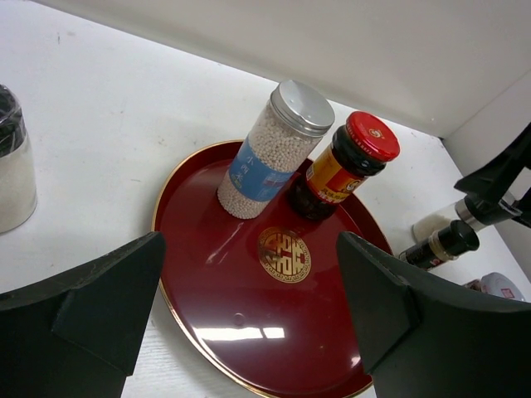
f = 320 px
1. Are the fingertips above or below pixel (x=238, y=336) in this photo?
above
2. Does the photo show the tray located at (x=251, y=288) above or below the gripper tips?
below
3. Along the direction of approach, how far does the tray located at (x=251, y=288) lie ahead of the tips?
5.9 cm
